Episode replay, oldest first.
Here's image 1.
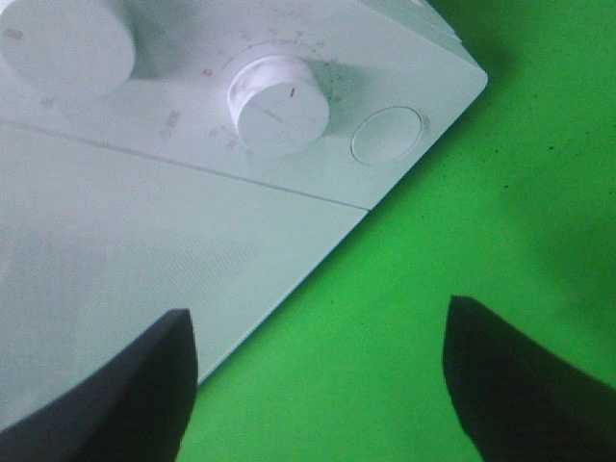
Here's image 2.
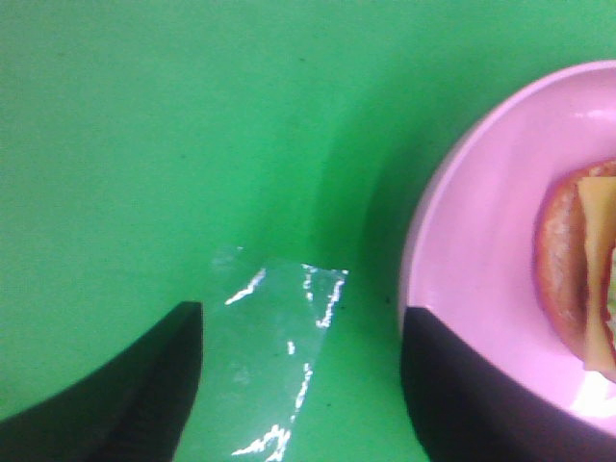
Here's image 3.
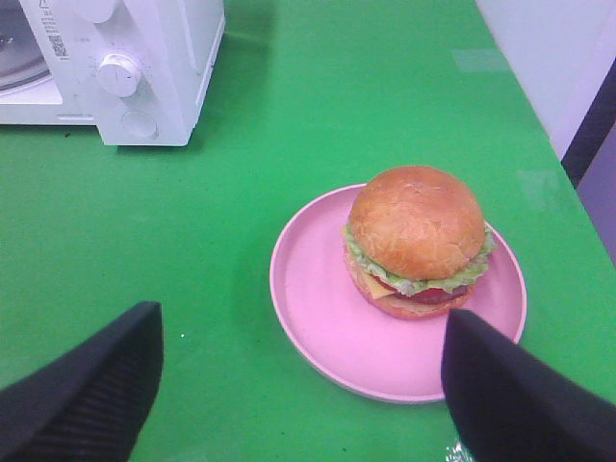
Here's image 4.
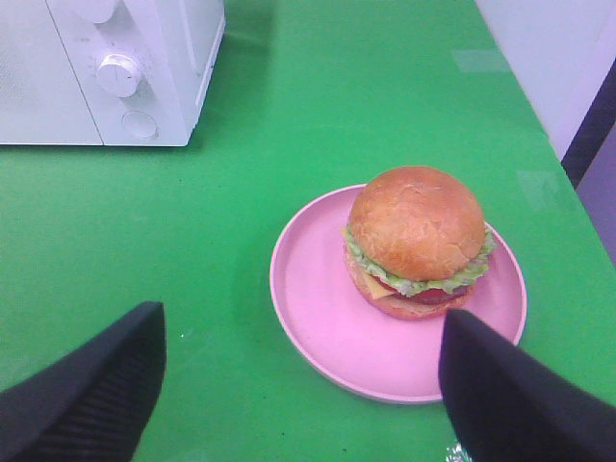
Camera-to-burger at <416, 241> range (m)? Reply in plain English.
The camera's distance to the burger at <416, 241> comes out to 0.322 metres.

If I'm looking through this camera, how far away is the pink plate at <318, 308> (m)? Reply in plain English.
Along the camera's viewing axis, the pink plate at <318, 308> is 0.388 metres out.

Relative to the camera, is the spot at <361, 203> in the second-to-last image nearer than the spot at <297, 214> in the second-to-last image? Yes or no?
yes

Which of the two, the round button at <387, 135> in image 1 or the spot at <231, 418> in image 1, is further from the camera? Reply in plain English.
Comparing the spot at <231, 418> in image 1 and the round button at <387, 135> in image 1, the more distant object is the spot at <231, 418> in image 1.

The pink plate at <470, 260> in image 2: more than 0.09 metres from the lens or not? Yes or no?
yes

